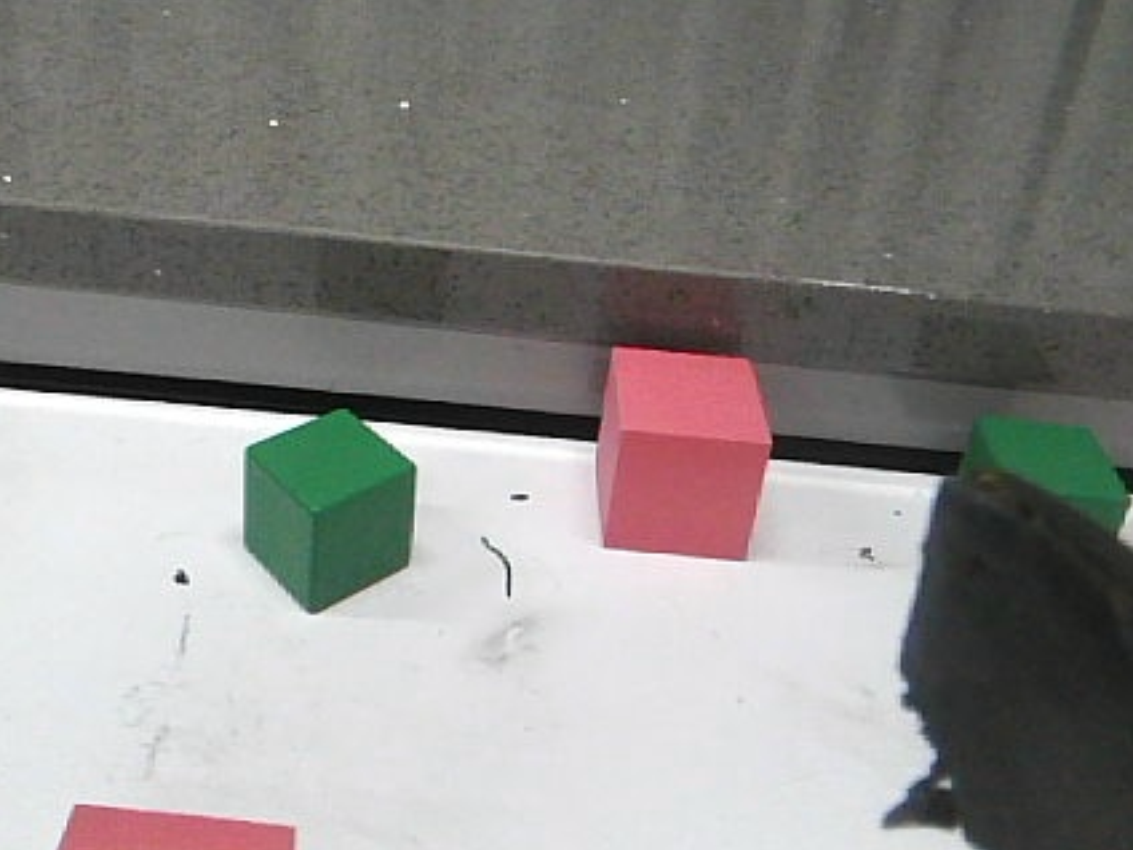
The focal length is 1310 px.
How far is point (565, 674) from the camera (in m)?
0.47
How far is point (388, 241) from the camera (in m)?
0.56
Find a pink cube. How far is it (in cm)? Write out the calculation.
Position in the image: (682, 450)
Edge pixels: (674, 551), (694, 354)
Span in the image = sqrt((694 - 674)^2 + (551 - 354)^2) = 198 px
Real span: about 8.1 cm
Distance from the camera = focal length * real span / span in the image = 1310 * 8.1 / 198 = 53.6 cm
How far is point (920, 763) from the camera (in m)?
0.45
